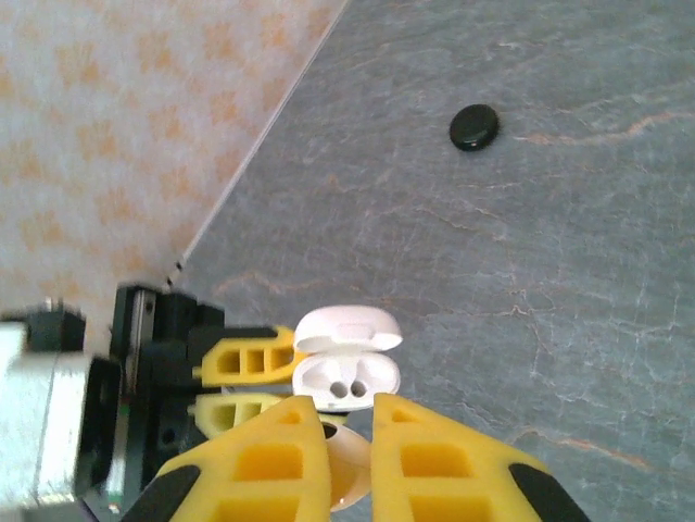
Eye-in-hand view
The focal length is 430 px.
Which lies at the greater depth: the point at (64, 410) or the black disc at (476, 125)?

The black disc at (476, 125)

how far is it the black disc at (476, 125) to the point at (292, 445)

40.2cm

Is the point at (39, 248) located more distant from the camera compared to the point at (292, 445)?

Yes

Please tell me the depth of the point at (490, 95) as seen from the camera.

44.0cm

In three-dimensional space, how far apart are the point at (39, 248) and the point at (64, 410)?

57.5cm

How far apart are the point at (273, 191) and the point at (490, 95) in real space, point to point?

29.8cm

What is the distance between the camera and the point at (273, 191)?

57.9cm

